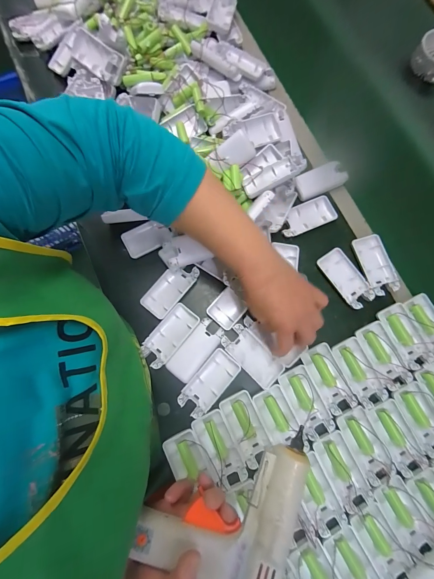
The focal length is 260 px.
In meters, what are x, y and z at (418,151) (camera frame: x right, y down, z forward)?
(0.408, -0.279, 0.530)

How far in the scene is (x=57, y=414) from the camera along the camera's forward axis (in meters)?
0.21

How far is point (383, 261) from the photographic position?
0.42 metres

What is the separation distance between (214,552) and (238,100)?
2.017 ft

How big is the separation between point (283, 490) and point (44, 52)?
796 millimetres

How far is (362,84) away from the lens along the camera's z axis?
22.96 inches

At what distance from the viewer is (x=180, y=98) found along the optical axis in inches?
17.49

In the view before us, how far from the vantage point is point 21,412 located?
18.9 centimetres

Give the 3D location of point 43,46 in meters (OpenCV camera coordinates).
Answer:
(-0.329, -0.461, 0.496)

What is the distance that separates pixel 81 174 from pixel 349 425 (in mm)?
446

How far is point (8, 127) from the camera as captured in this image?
0.658ft

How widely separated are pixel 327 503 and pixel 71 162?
1.646 ft

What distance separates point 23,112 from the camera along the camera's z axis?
212 mm

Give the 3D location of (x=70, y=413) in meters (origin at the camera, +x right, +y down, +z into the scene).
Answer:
(-0.125, 0.106, 0.223)

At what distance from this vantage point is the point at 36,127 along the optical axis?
0.695ft

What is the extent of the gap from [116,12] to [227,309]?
571 millimetres

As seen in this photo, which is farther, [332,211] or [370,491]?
[332,211]

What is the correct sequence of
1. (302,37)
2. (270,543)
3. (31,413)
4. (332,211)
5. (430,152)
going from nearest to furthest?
1. (31,413)
2. (270,543)
3. (332,211)
4. (430,152)
5. (302,37)

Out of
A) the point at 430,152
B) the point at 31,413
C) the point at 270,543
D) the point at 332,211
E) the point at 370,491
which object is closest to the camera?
the point at 31,413

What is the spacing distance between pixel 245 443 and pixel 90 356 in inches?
9.99

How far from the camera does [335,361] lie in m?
0.38

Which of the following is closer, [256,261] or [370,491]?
[256,261]

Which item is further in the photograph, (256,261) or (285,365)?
(285,365)
